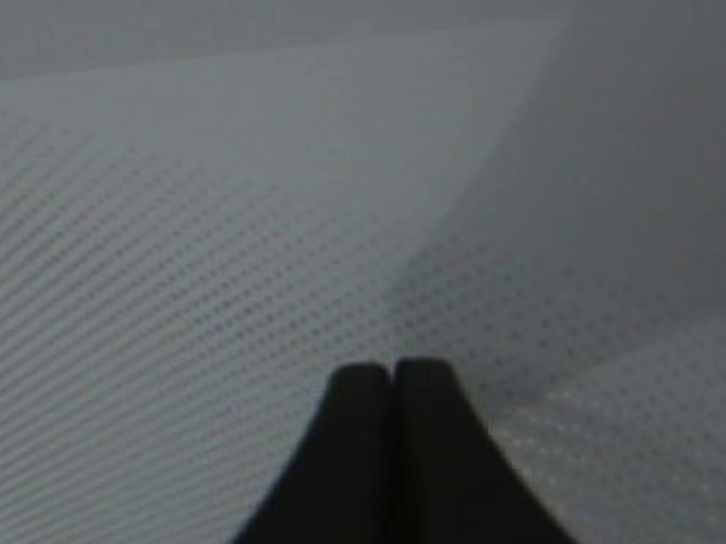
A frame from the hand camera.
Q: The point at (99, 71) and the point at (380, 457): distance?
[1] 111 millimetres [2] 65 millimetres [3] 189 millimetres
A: [2]
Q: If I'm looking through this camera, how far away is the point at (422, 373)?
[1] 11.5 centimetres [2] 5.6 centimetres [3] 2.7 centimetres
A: [1]
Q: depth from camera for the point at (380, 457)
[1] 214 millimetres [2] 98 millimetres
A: [2]
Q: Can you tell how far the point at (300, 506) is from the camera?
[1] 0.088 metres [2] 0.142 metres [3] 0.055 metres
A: [1]
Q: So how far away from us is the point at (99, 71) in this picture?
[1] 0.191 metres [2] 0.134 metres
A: [2]
